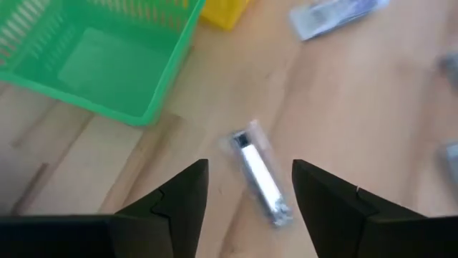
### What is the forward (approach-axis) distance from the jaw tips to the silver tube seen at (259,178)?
Around 0.058 metres forward.

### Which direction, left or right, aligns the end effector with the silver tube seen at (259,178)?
Right, that's it.

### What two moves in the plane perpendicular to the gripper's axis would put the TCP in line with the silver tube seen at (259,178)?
Move the gripper 0.011 metres right and 0.039 metres down.

